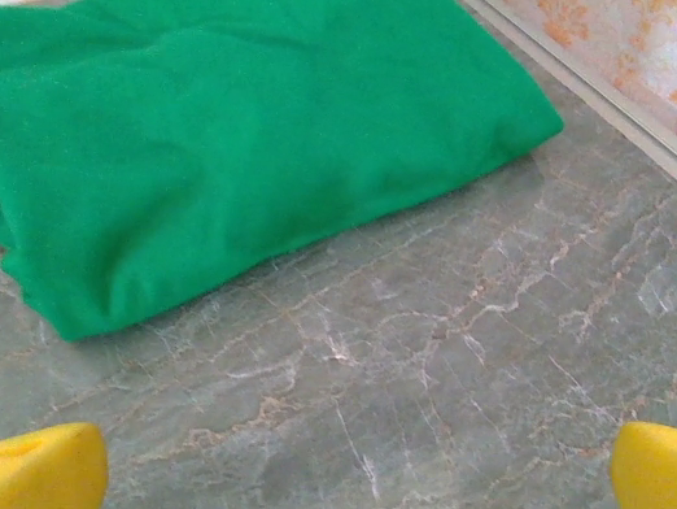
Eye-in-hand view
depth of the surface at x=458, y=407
About 15.8 centimeters.
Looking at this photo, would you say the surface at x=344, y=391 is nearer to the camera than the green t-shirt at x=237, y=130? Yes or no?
Yes.
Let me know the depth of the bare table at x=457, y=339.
About 17.3 centimeters.
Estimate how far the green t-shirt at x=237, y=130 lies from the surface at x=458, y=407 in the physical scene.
About 12.9 centimeters.
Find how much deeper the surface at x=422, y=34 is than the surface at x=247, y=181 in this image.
About 5.6 centimeters.
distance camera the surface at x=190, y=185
About 18.6 centimeters.
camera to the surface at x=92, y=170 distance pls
About 18.4 centimeters.
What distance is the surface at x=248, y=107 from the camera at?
About 20.6 centimeters.
